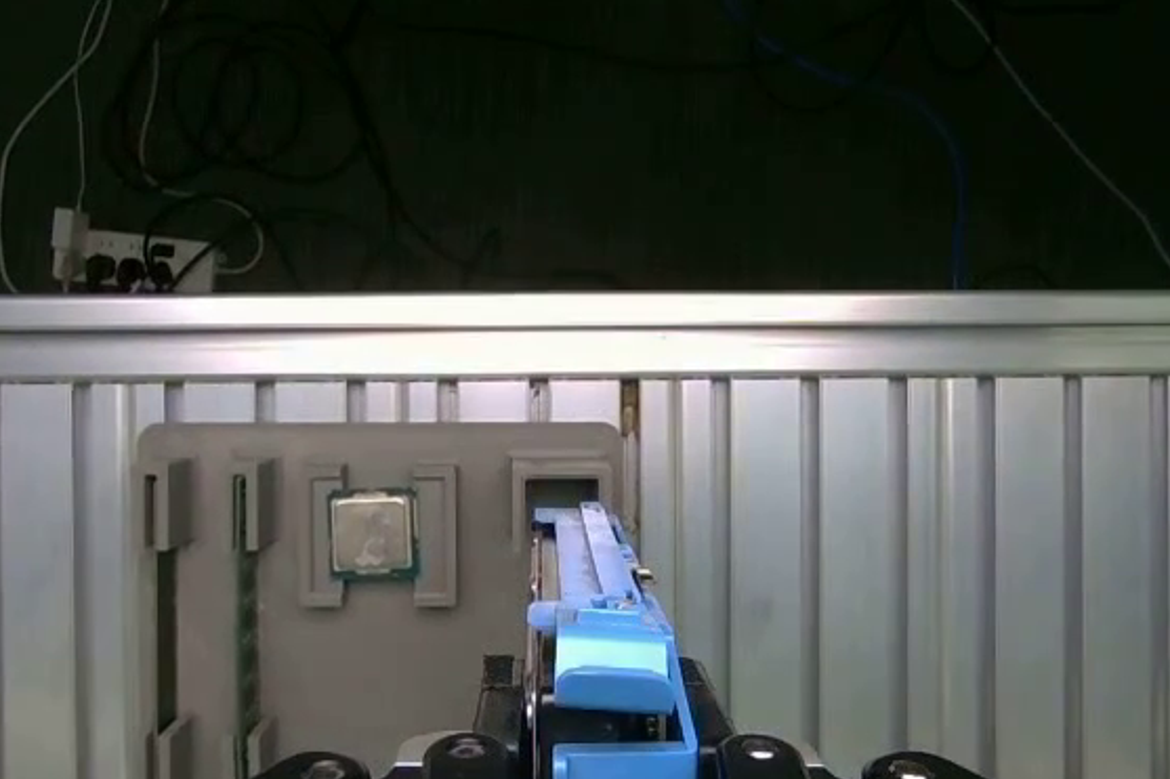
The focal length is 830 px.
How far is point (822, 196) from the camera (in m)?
1.215
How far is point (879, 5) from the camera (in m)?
1.210
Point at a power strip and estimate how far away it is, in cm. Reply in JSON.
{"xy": [131, 253], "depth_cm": 116.4}
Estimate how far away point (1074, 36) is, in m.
1.219
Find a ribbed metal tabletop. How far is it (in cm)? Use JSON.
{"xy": [927, 549], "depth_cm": 37.0}
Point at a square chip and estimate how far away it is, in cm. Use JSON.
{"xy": [377, 536], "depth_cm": 34.2}
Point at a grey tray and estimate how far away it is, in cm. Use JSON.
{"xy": [488, 588], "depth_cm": 35.4}
